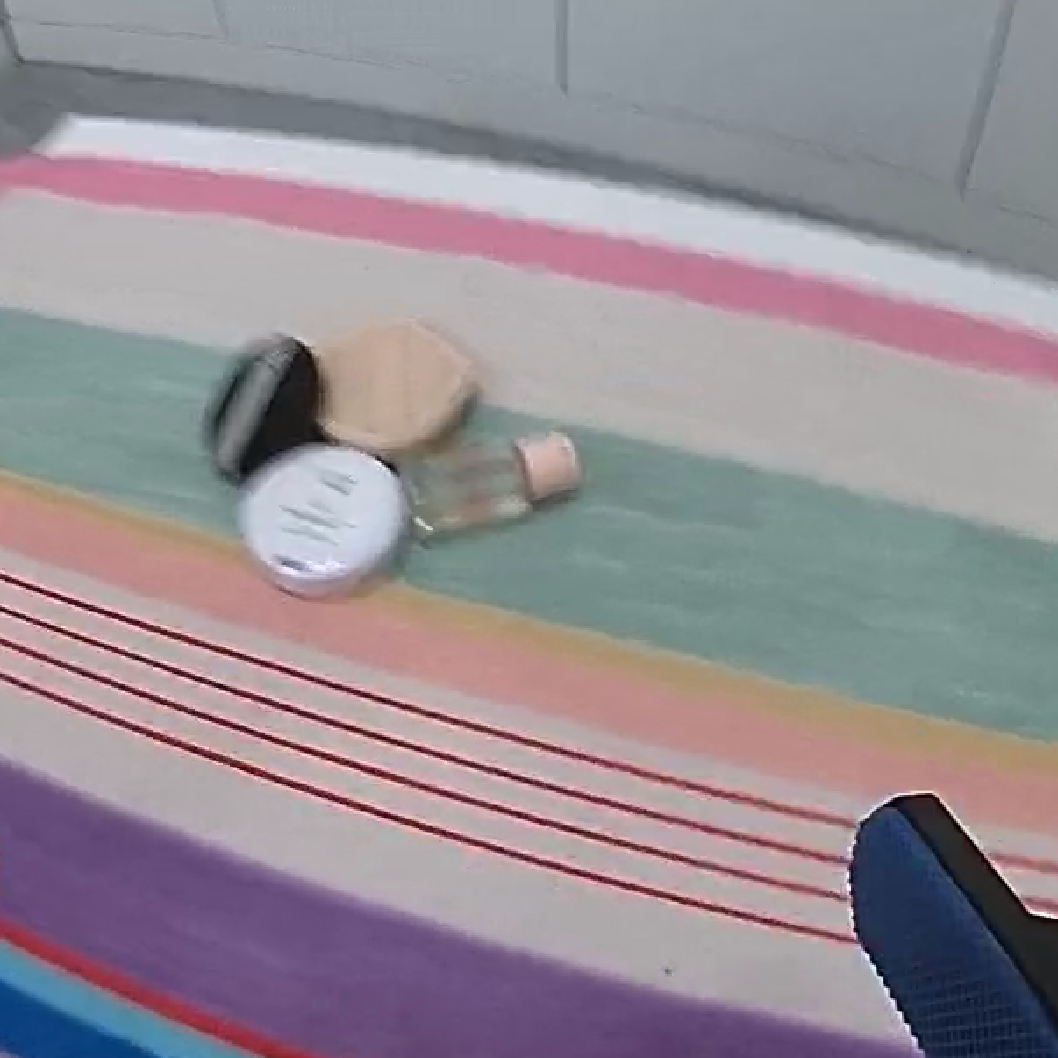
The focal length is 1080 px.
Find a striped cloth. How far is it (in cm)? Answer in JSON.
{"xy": [420, 946], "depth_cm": 29.4}
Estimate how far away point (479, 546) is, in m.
0.377
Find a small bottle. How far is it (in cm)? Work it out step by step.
Pixel: (469, 486)
Opposite edges: (412, 499), (577, 460)
Apparent span = sqrt((577 - 412)^2 + (499 - 460)^2) = 170 px
Physical span: about 6.1 cm
Distance from the camera = focal length * physical span / apparent span = 1080 * 6.1 / 170 = 38.8 cm
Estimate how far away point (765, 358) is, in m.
0.418
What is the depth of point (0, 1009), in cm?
28.7
